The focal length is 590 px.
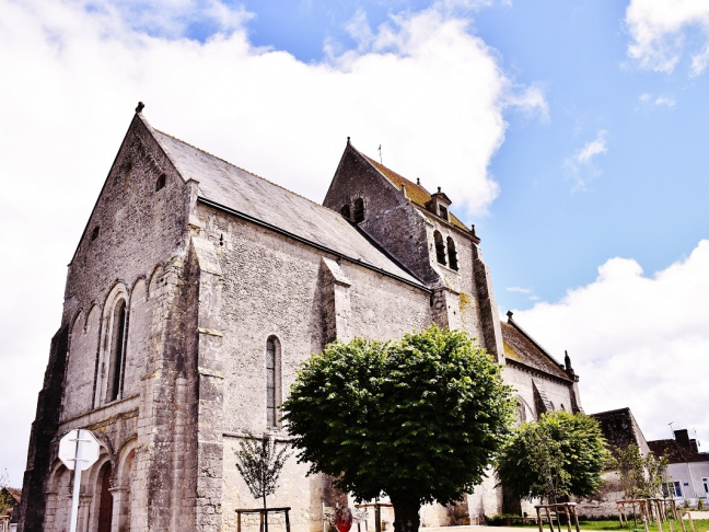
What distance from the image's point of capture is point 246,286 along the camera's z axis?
18.8 meters

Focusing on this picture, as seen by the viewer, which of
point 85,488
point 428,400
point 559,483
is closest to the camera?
point 428,400

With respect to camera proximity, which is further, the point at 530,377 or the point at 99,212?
the point at 530,377

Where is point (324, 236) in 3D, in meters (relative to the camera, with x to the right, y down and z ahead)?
(-1.21, -1.16, 23.85)

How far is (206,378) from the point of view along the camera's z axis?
15.6m

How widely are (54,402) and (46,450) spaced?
1.69m

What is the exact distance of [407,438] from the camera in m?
14.8

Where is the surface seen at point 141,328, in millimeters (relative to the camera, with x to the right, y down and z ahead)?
(-6650, 1967, 18530)

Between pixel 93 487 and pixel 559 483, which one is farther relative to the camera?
pixel 559 483

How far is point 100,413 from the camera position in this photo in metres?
18.8

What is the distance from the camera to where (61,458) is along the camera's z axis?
741 centimetres

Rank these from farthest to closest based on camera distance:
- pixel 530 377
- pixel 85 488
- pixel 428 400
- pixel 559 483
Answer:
pixel 530 377 → pixel 559 483 → pixel 85 488 → pixel 428 400

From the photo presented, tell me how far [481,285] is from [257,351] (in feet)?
52.5

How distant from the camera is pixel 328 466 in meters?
16.1

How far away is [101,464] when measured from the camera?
713 inches

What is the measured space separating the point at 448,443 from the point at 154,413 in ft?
24.7

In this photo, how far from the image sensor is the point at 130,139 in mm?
22159

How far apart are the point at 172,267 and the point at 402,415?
767cm

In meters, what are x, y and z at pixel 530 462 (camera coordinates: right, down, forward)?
(6.67, 7.46, 22.61)

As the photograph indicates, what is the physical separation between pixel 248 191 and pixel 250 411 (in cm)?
933

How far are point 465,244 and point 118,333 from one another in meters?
18.8

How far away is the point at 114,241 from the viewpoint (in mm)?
21484

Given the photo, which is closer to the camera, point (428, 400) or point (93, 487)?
point (428, 400)
